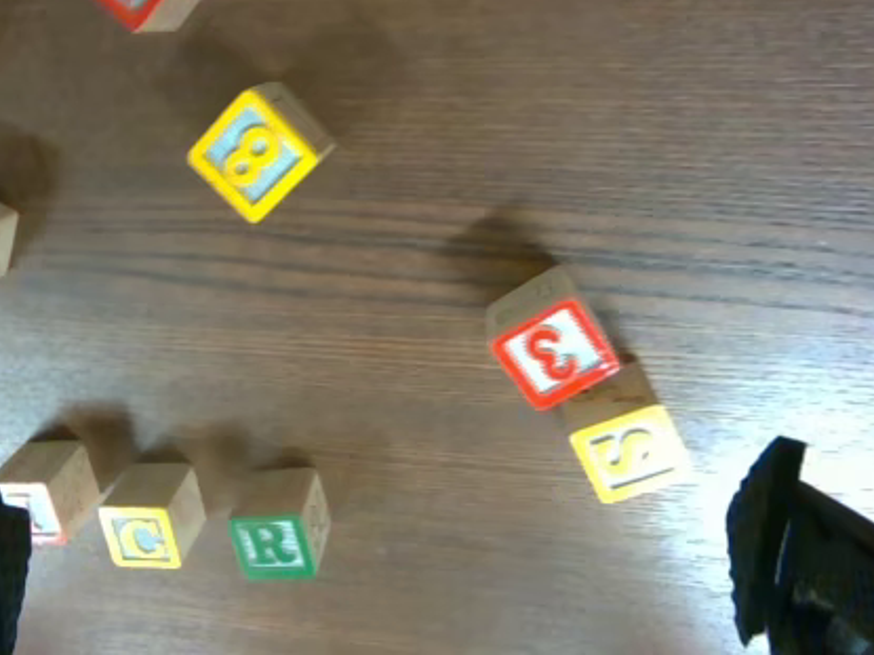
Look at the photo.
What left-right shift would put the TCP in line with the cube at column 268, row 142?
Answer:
2.3 centimeters to the left
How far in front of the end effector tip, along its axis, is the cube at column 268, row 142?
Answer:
roughly 13.0 centimeters
